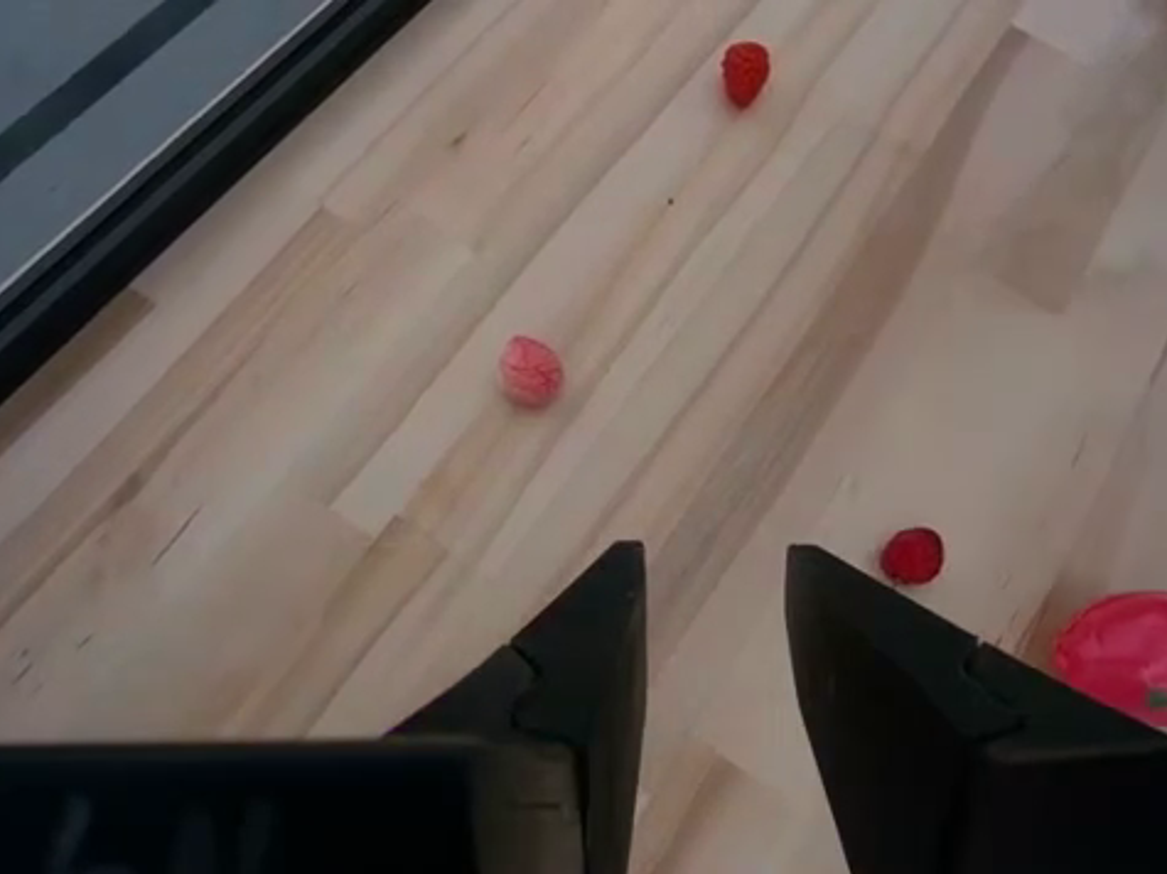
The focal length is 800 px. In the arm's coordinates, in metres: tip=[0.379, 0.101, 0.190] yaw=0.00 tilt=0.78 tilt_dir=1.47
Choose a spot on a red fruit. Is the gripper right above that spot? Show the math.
Red fruit: at (1155, 651)
Going straight down, the gripper lands at: (626, 724)
Error right in the picture ≈ 0.177 m
Error up in the picture ≈ 0.019 m
Picture right, in the arm's axes = (cos(yaw), sin(yaw)) = (cos(0.00), sin(0.00)) = (1.000, 0.000)
Picture up, in the arm's axes = (-sin(yaw), cos(yaw)) = (0.000, 1.000)
Move = error right * picture right + error up * picture up = 0.177 * (1.000, 0.000) + 0.019 * (0.000, 1.000) = (0.177, 0.019) m
Target = tip + move = (0.379, 0.101) + (0.177, 0.019) = (0.556, 0.120) m
Distance to move = sqrt(0.177^2 + 0.019^2) = 0.178 m
Lined up (within 0.02 m)? 0.178 >= 0.02, so no
